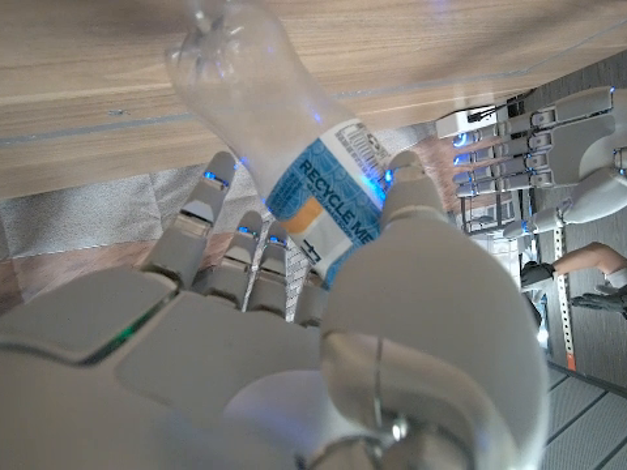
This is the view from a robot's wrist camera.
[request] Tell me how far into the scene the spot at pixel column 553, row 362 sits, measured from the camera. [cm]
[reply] 198.3 centimeters
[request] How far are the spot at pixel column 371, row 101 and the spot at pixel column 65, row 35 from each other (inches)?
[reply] 14.5 inches
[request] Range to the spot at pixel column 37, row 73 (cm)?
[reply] 19.5 centimeters
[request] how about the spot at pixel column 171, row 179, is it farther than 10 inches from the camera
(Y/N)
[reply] Y
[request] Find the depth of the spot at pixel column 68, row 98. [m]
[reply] 0.234 meters
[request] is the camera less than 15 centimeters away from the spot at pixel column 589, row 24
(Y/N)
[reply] N
